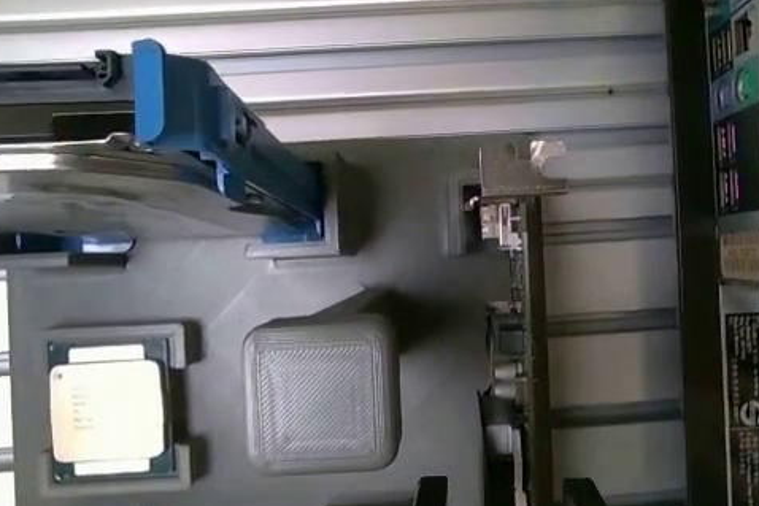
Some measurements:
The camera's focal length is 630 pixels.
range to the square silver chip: 9 inches
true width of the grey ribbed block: 1 inch
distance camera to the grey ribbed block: 4 inches
